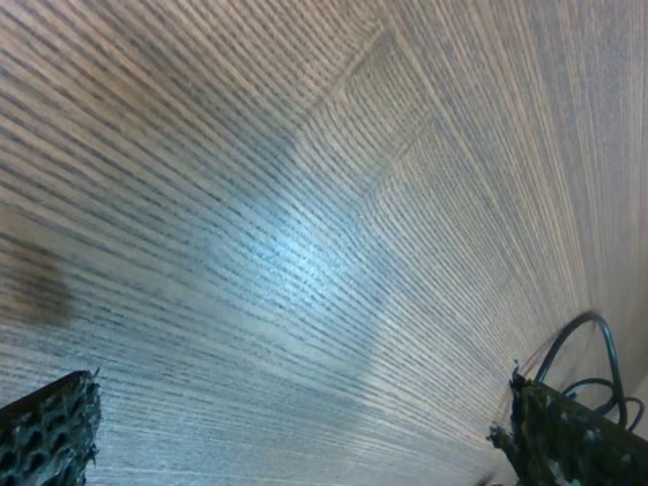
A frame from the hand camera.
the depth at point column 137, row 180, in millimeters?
96 millimeters
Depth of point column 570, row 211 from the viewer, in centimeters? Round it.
25 centimeters
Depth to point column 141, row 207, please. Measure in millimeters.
99 millimeters
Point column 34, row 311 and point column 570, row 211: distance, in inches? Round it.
10 inches
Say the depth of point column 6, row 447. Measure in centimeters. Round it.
7 centimeters
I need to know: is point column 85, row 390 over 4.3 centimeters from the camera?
Yes
